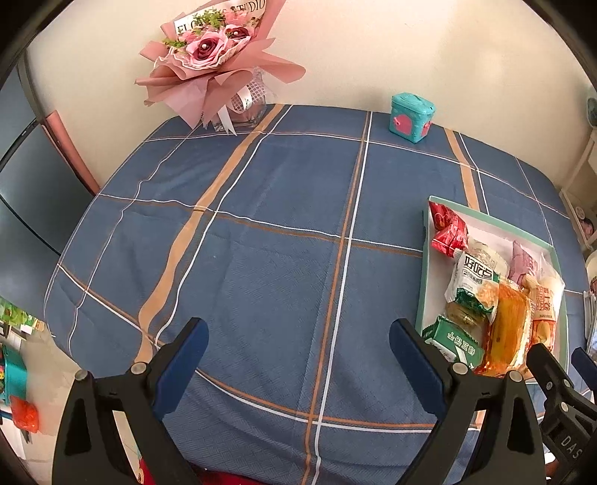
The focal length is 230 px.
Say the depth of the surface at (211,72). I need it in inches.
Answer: The depth is 11.4 in.
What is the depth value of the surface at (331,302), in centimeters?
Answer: It's about 24.4 cm away.
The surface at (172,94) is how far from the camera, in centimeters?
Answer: Approximately 28.1 cm.
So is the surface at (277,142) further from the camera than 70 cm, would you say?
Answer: no
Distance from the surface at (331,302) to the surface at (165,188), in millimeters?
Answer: I get 367 mm.
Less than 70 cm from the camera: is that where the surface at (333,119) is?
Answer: yes
